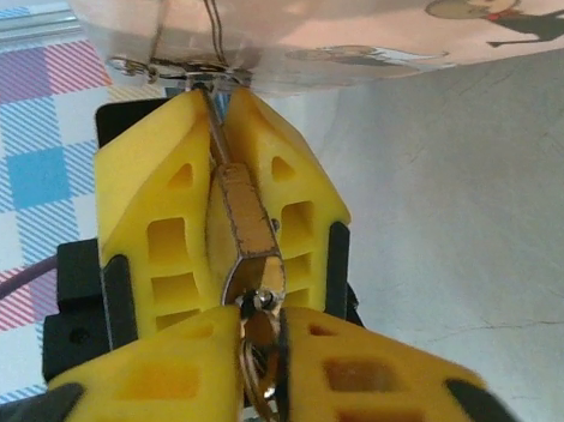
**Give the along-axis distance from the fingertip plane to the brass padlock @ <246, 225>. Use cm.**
0.6 centimeters

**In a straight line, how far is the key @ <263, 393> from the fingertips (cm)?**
1.3 centimeters

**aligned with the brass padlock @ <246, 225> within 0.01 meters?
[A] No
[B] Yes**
[A] No

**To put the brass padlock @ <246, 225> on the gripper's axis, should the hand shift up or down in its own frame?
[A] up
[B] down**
[A] up

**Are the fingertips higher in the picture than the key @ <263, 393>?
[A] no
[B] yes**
[B] yes

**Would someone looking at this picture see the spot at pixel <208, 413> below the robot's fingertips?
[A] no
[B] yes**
[B] yes

